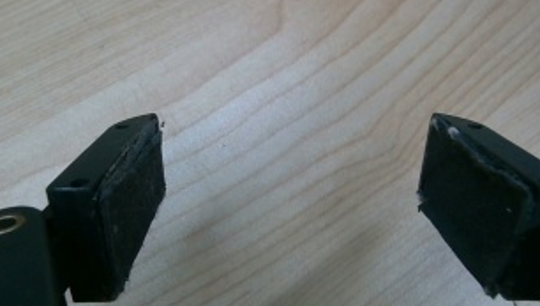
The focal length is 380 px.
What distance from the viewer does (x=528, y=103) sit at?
140mm

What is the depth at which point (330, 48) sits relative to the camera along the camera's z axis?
14.7cm

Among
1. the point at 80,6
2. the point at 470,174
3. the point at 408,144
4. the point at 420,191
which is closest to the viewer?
the point at 470,174

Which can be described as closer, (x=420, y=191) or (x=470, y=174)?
(x=470, y=174)

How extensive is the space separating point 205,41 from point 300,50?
37 millimetres

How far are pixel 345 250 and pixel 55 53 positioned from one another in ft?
0.415

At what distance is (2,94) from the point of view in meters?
0.136

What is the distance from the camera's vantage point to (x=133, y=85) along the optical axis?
0.138 meters

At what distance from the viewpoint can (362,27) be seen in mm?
151

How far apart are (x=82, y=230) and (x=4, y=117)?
9.0 centimetres

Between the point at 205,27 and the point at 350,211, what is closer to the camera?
the point at 350,211

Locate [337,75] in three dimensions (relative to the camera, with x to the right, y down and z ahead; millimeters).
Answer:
(25, -29, 142)

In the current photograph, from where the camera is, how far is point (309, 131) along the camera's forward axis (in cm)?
13.3

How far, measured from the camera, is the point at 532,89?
142 millimetres

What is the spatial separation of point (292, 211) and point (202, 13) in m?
0.087

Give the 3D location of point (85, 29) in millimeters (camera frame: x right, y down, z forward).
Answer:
(-72, -48, 148)

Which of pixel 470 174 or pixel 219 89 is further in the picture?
pixel 219 89

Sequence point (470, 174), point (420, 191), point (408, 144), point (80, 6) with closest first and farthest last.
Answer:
1. point (470, 174)
2. point (420, 191)
3. point (408, 144)
4. point (80, 6)

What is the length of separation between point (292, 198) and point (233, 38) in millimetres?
67

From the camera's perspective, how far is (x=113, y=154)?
7.9 cm

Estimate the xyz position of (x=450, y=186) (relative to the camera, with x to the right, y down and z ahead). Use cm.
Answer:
(4.2, 0.8, 9.0)

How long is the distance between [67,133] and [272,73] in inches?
2.95

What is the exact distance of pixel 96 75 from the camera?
14.0cm
